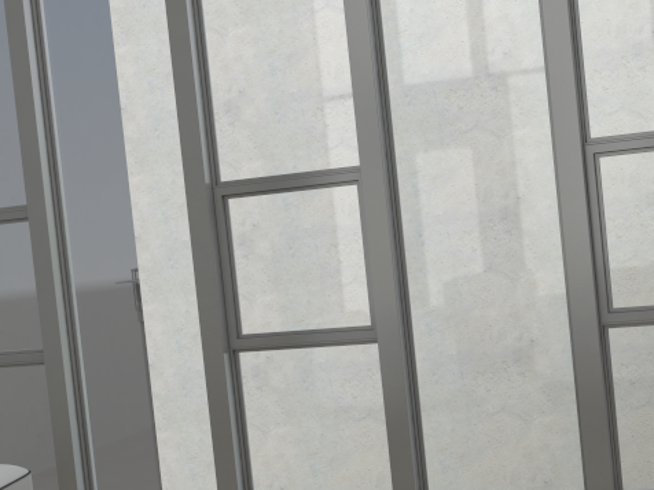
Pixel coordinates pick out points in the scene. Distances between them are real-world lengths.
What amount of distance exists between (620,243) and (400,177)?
3.49ft

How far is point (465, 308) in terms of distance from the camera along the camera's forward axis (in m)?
5.70

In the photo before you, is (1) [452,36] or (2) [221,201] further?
(2) [221,201]

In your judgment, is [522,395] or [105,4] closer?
[522,395]

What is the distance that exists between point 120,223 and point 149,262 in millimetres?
259

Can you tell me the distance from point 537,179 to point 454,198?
400 millimetres

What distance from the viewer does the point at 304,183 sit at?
590 centimetres

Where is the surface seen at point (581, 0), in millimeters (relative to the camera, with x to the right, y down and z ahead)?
(1136, -1089, 5453)

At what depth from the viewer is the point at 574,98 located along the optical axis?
17.6ft

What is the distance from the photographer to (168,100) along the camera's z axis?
6.16m

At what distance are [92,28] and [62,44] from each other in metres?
0.20

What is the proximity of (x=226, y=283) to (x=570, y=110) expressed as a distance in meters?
1.89

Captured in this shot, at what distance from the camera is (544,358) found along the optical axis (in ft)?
18.3

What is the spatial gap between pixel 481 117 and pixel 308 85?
87 cm

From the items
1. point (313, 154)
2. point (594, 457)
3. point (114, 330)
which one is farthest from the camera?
point (114, 330)

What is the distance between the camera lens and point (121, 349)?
20.7ft

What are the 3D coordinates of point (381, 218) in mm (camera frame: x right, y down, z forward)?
(254, -121, 5696)

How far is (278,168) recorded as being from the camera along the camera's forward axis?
235 inches

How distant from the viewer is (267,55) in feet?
19.6

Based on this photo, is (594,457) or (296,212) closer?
(594,457)

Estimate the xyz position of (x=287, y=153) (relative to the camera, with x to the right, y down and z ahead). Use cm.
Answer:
(-19, -45, 596)

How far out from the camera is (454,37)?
18.6 ft

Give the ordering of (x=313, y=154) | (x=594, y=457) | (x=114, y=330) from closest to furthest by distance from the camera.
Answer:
(x=594, y=457)
(x=313, y=154)
(x=114, y=330)
